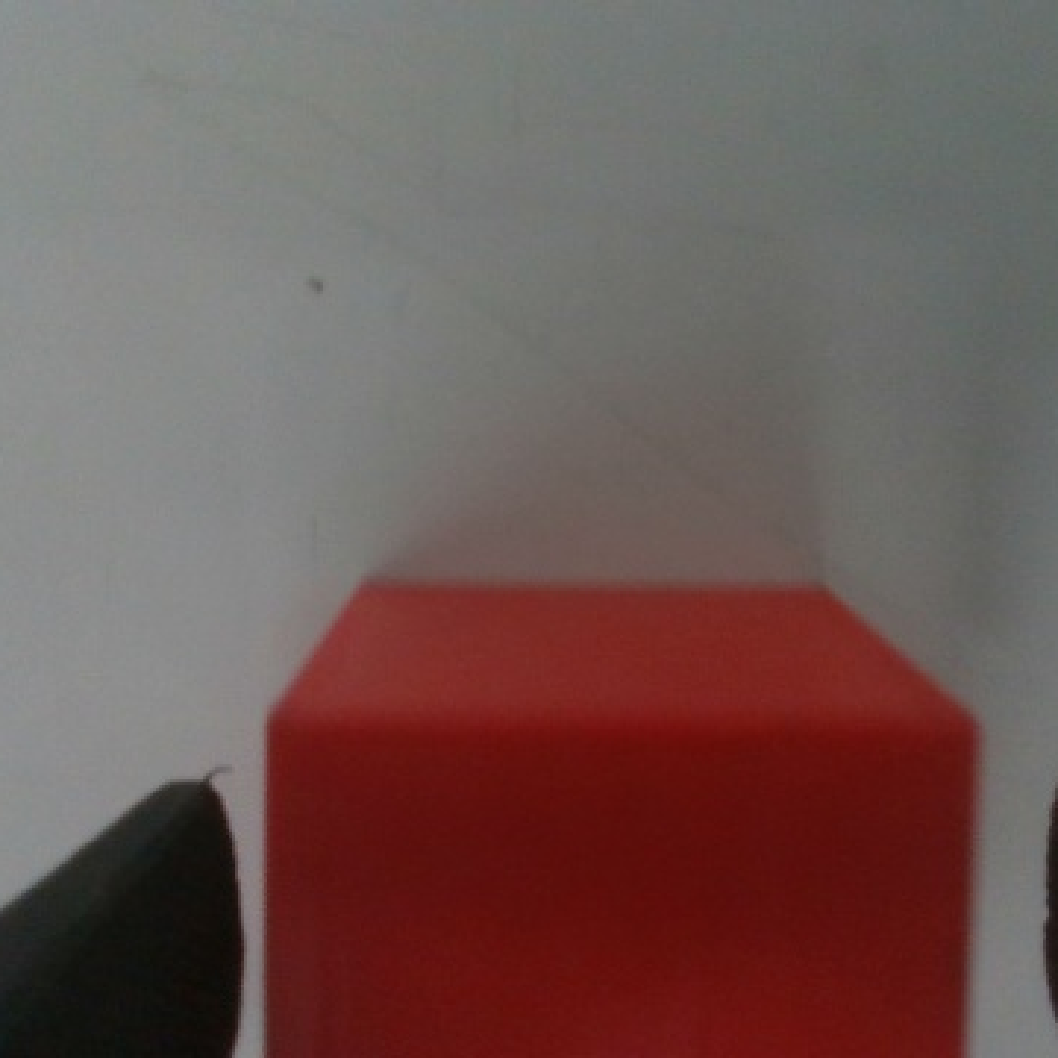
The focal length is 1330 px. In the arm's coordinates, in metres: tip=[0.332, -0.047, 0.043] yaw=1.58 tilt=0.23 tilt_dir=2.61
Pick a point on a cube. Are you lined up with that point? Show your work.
Cube: at (621, 824)
Going straight down, the gripper lands at: (640, 876)
Offset right in the image ≈ -0.004 m
Offset up in the image ≈ 0.010 m
Image right, in the arm's axes = (cos(yaw), sin(yaw)) = (cos(1.58), sin(1.58)) = (-0.009, 1.000)
Image up, in the arm's axes = (-sin(yaw), cos(yaw)) = (-1.000, -0.009)
Move = offset right × image right + offset up × image up = -0.004 × (-0.009, 1.000) + 0.010 × (-1.000, -0.009) = (-0.010, -0.004) m
Goal = tip + move = (0.332, -0.047) + (-0.010, -0.004) = (0.322, -0.051) m
Length of the move = √((-0.010)² + (-0.004)²) = 0.011 m
Lined up (within 0.02 m)? 0.011 < 0.02, so yes
